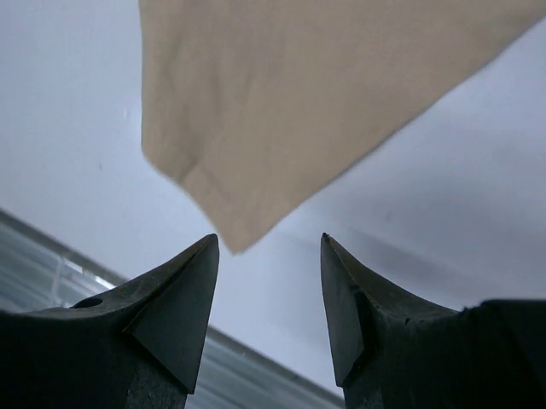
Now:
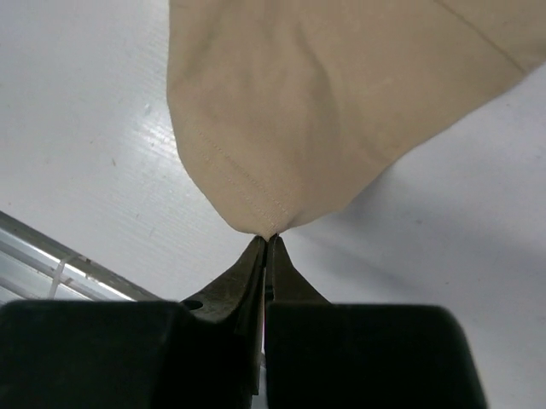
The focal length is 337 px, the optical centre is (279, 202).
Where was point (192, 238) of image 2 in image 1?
[174, 233]
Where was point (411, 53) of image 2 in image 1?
[369, 46]
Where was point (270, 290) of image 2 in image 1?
on the gripper
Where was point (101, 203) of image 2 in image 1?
[92, 202]
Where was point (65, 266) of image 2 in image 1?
[64, 261]
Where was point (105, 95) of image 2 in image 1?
[89, 102]
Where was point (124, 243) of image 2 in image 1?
[114, 239]
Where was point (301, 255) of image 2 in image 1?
[275, 248]
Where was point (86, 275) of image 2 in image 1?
[83, 269]
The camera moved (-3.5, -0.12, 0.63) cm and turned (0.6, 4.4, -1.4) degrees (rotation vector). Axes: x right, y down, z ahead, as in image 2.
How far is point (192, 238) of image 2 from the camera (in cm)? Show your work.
Same point in image 1: (174, 233)
Lens distortion: small
Without the rotation = (174, 233) rotated by (-0.6, -4.4, 1.4) degrees = (144, 235)
Disparity in x = 144 - 192 = -48 px
Pixels from centre = 144 - 279 = -135 px
Depth = (focal length * move right - pixels from centre * move ahead) / disparity = (337 * (-3.5) - (-135) * 0.63) / (-48) = (-1179.5 - (-85.05)) / (-48) = -1094.45 / (-48) = 22.8 cm
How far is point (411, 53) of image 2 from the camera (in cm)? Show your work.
Same point in image 1: (369, 46)
Lens distortion: small
Without the rotation = (369, 46) rotated by (-0.6, -4.4, 1.4) degrees = (345, 55)
Disparity in x = 345 - 411 = -66 px
Pixels from centre = 345 - 279 = 66 px
Depth = (focal length * move right - pixels from centre * move ahead) / disparity = (337 * (-3.5) - 66 * 0.63) / (-66) = (-1179.5 - 41.58) / (-66) = -1221.08 / (-66) = 18.5 cm
